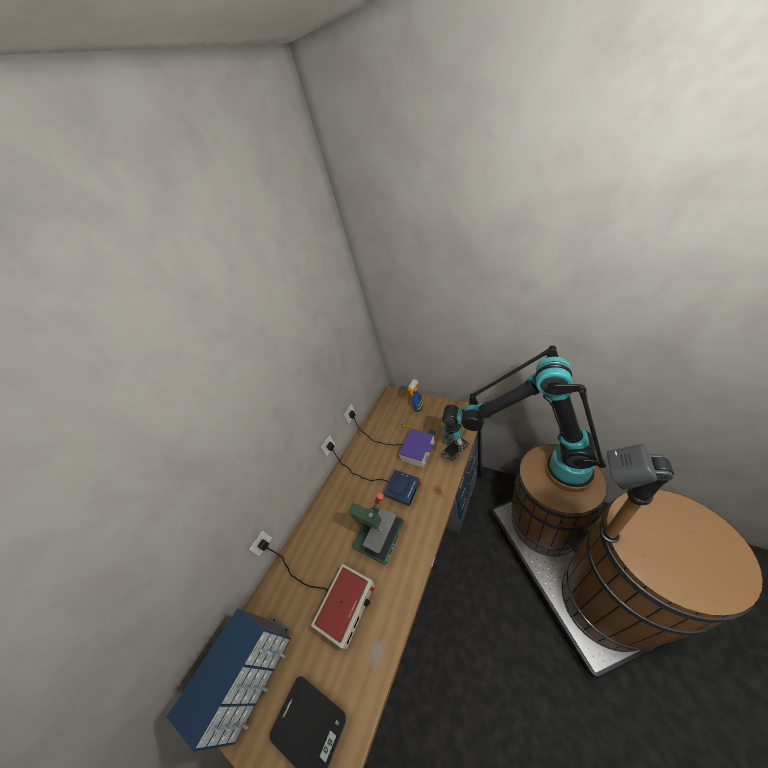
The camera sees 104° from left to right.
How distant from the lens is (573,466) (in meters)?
1.280

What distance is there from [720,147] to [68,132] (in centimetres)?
153.9

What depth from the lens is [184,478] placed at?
968mm

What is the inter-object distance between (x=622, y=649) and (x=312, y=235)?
7.325ft

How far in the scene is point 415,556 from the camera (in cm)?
127.5

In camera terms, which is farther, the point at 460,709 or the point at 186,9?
the point at 460,709

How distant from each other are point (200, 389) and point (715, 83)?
1.580 m

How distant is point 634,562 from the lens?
35.86 inches

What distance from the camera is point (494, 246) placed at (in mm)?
1179

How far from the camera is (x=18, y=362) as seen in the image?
624mm

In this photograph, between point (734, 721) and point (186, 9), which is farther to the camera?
point (734, 721)

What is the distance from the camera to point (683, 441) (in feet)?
4.585

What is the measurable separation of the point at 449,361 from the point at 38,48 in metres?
1.624

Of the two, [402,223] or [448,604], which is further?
[448,604]

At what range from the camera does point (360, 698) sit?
1005mm

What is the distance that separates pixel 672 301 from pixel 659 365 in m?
0.292

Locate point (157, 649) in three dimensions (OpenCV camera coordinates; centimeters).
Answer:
(-74.8, 87.7, 98.7)

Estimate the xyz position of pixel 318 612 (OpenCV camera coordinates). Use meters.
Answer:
(-0.254, 0.887, 1.159)

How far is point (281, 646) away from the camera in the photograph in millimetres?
1124

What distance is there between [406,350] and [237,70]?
131.0cm

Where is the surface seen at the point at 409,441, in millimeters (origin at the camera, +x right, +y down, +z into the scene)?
(138, 310, 1611)

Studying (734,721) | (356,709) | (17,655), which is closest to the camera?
(17,655)

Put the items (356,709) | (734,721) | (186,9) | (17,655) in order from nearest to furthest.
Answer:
1. (186,9)
2. (17,655)
3. (356,709)
4. (734,721)
